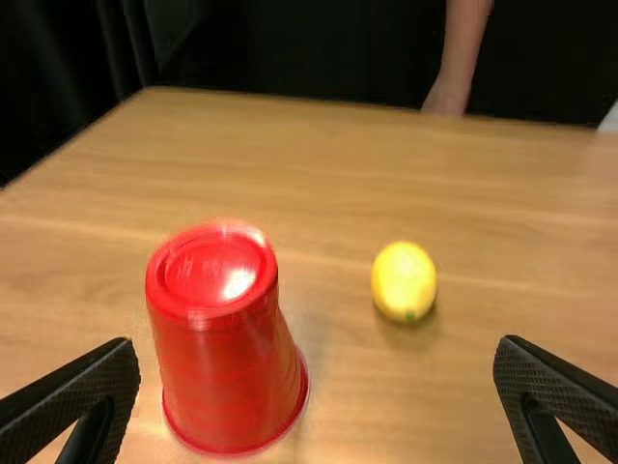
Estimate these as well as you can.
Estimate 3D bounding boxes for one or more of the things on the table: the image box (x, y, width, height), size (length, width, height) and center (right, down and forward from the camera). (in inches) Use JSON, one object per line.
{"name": "red plastic cup", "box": [146, 223, 163, 231], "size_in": [2.8, 2.8, 4.4], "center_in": [-1.6, 2.6, 8.1]}
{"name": "yellow lemon", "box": [372, 242, 64, 80], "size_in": [2.1, 1.7, 1.9], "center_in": [2.7, 1.7, 11.2]}

